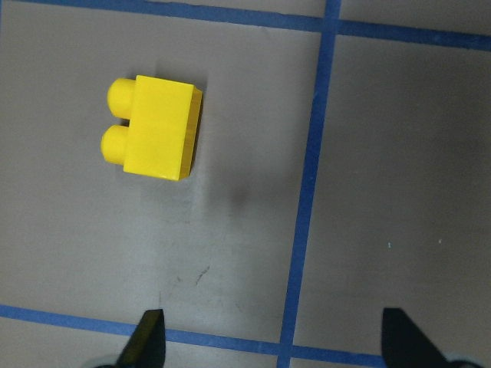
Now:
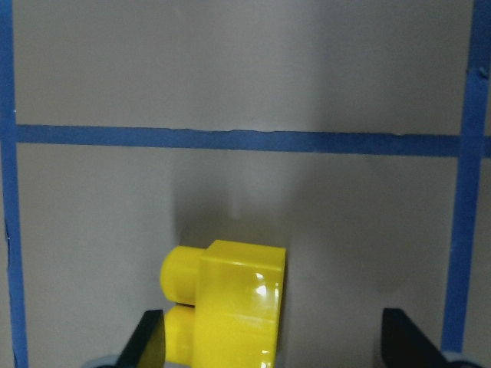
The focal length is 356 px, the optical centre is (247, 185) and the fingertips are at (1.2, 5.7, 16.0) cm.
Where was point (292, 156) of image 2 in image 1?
[211, 23]
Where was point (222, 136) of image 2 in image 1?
[163, 6]
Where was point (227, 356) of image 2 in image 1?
[149, 150]
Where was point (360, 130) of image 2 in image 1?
[259, 9]
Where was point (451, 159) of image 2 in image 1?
[317, 33]
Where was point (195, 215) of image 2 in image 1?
[136, 62]
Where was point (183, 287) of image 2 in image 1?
[122, 105]
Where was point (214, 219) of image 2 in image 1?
[151, 64]
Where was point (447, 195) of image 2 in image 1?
[313, 58]
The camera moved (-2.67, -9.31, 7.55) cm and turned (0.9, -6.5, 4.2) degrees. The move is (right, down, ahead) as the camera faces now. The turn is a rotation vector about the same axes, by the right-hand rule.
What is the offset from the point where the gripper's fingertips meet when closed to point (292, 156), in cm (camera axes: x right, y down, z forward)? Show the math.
In image 1: (211, 23)
Lens distortion: small
With the camera's turn undone = (211, 23) rotated by (-0.9, 6.5, -4.2) degrees = (240, 32)
Shift in y = 32 - 156 = -124 px
Pixels from centre = 32 - 185 = -153 px
Depth = (focal length × move down - pixels from centre × move ahead) / shift = (356 × (-9.31) - (-153) × 7.55) / (-124) = (-3314.36 - (-1155.15)) / (-124) = -2159.21 / (-124) = 17.4 cm
Right of the camera = (x - centre x) × depth / focal length = (292 - 247) × 17.4 / 356 = 2.2 cm
Down from the camera = (y - centre y) × depth / focal length = (156 - 185) × 17.4 / 356 = -1.4 cm
Offset = (right, down, depth) - fingertips = (2.2, -1.4, 17.4) - (1.2, 5.7, 16.0) = (1.0, -7.1, 1.4) cm
Between the fingers? no
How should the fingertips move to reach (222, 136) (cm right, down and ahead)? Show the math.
In image 1: (163, 6)
Lens distortion: small
With the camera's turn undone = (163, 6) rotated by (-0.9, 6.5, -4.2) degrees = (193, 22)
Shift in y = 22 - 136 = -114 px
Pixels from centre = 22 - 185 = -163 px
Depth = (focal length × move down - pixels from centre × move ahead) / shift = (356 × (-9.31) - (-163) × 7.55) / (-114) = (-3314.36 - (-1230.65)) / (-114) = -2083.71 / (-114) = 18.3 cm
Right of the camera = (x - centre x) × depth / focal length = (222 - 247) × 18.3 / 356 = -1.3 cm
Down from the camera = (y - centre y) × depth / focal length = (136 - 185) × 18.3 / 356 = -2.5 cm
Offset = (right, down, depth) - fingertips = (-1.3, -2.5, 18.3) - (1.2, 5.7, 16.0) = (-2.5, -8.2, 2.3) cm
Between the fingers? no
